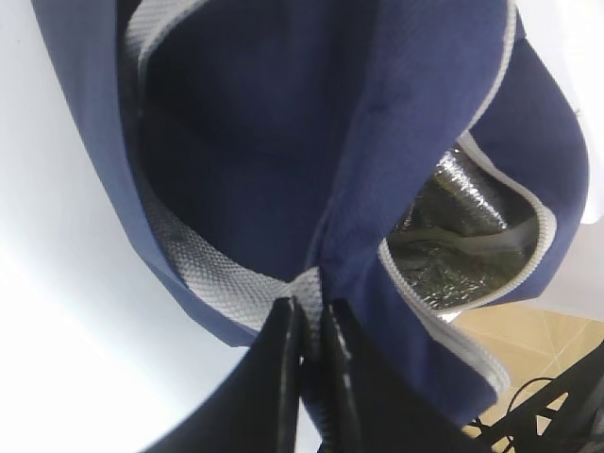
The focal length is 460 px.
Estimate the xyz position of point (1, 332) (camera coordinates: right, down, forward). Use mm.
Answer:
(-148, 60, 230)

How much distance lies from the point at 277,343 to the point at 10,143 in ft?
0.672

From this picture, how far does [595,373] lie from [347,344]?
1.946 ft

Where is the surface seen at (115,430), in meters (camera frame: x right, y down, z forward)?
(-0.103, 0.121, 0.258)

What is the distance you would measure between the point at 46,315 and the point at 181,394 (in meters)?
0.089

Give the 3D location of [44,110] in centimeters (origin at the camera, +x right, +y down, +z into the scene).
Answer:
(-13.1, -5.1, 23.8)

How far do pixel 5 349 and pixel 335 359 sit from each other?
213 millimetres

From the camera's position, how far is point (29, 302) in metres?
0.237

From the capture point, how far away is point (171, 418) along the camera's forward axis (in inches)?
10.79

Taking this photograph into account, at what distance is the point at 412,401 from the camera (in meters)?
0.074

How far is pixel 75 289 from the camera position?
0.247m

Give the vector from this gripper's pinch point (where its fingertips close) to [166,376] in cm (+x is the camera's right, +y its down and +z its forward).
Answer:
(-8.1, 6.4, 15.2)

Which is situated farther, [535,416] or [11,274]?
[535,416]

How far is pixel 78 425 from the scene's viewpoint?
249 millimetres

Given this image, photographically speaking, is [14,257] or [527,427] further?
[527,427]

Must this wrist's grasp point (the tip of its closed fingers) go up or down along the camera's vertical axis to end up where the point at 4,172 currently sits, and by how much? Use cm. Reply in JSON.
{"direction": "up", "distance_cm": 5.1}

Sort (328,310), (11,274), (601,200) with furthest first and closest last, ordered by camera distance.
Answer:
(601,200) > (11,274) > (328,310)

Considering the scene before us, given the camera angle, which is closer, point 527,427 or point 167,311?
point 167,311

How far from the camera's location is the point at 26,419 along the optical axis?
236 mm

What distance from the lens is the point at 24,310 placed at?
0.235 meters

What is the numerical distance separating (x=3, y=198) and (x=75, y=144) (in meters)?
0.043

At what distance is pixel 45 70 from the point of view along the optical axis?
0.782ft

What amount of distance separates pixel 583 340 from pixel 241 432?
227.8cm

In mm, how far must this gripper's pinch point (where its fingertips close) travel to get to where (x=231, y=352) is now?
186

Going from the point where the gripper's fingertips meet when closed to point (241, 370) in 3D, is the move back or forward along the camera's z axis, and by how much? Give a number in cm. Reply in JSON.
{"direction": "back", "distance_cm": 3.8}

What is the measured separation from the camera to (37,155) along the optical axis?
0.237 meters

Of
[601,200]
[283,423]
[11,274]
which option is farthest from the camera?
[601,200]
